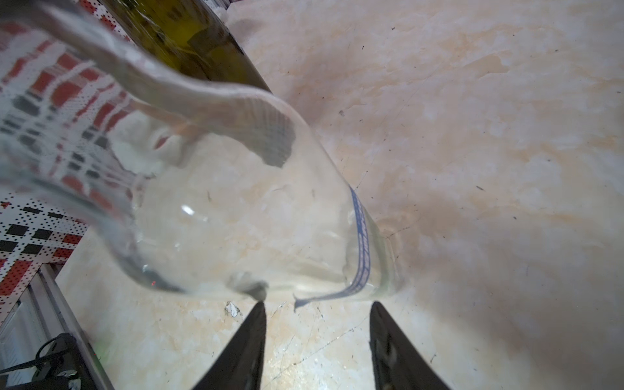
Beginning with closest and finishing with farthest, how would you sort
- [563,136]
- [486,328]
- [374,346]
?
[374,346] → [486,328] → [563,136]

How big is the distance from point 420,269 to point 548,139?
0.16 meters

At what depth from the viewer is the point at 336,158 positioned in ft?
0.93

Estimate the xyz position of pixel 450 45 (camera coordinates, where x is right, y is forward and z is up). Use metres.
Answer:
(0.174, 0.277, 0.173)

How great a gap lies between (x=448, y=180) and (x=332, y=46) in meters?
0.28

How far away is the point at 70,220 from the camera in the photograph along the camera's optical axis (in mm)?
480

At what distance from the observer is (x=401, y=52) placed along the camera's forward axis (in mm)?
303

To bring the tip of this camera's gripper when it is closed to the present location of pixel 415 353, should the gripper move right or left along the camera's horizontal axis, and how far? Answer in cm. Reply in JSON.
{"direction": "right", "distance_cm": 3.2}

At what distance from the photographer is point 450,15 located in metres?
0.29

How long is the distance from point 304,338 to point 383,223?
136mm

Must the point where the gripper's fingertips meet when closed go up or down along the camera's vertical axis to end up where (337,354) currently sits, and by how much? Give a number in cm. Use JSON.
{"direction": "down", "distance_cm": 9.1}

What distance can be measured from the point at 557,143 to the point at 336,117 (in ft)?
0.74

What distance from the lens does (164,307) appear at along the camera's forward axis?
301mm

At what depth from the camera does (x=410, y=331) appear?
19.0 centimetres

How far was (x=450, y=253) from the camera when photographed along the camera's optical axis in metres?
0.20

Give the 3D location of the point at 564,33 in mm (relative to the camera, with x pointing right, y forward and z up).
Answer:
(265, 230, 156)

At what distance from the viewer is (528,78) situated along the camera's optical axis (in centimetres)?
22.7

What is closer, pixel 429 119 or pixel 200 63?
pixel 200 63

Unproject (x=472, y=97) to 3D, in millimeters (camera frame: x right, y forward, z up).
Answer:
(176, 243, 98)

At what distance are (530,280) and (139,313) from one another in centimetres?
45.9

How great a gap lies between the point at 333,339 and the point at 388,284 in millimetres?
73

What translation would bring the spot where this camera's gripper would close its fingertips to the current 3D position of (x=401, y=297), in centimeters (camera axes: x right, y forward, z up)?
(8.0, 10.7, -4.0)

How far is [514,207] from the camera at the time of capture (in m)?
0.19

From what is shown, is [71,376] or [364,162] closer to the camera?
[364,162]

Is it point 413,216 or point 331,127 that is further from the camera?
point 331,127

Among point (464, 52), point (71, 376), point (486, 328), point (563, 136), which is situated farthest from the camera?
point (71, 376)

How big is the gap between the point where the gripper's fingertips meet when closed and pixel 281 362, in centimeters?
17.0
